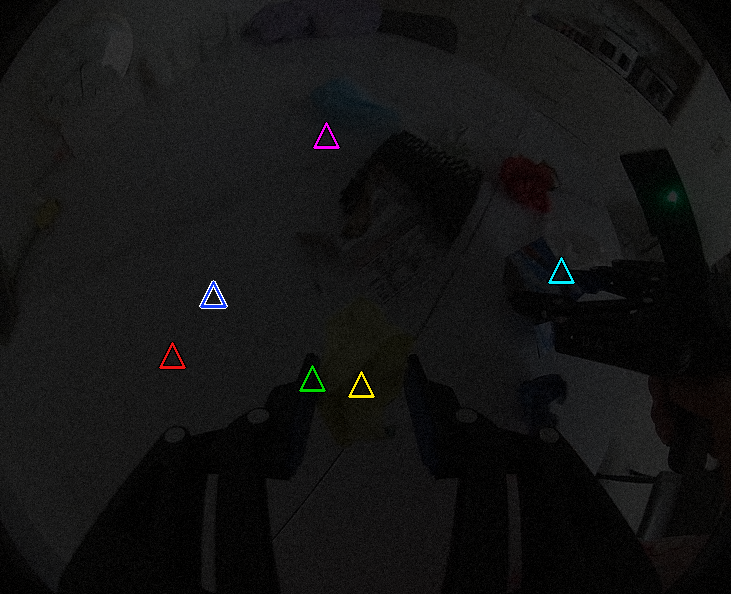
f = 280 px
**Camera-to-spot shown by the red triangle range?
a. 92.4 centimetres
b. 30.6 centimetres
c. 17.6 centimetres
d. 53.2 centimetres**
c. 17.6 centimetres

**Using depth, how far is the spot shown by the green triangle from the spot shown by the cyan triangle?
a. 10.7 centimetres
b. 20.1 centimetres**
b. 20.1 centimetres

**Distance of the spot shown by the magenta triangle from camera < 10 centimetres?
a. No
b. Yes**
a. No

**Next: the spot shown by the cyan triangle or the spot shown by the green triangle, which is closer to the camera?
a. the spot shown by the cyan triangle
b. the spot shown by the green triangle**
b. the spot shown by the green triangle

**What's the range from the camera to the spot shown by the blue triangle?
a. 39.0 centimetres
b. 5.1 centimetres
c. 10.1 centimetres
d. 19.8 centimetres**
d. 19.8 centimetres

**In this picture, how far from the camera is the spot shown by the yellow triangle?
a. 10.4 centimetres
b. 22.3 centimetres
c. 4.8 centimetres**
a. 10.4 centimetres

